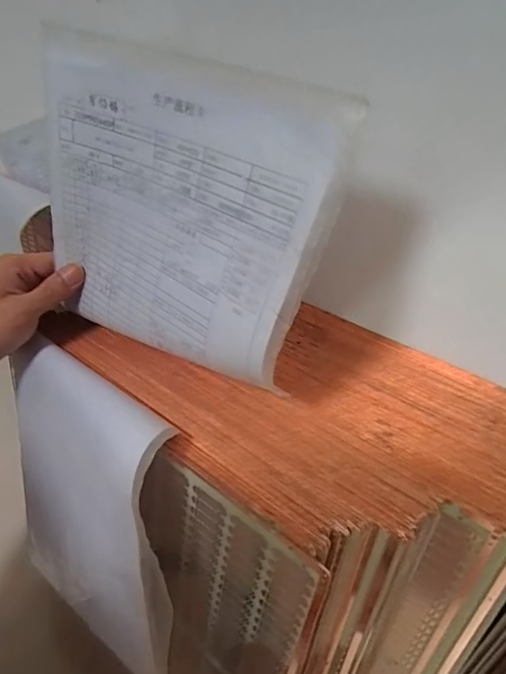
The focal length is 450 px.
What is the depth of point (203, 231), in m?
0.270
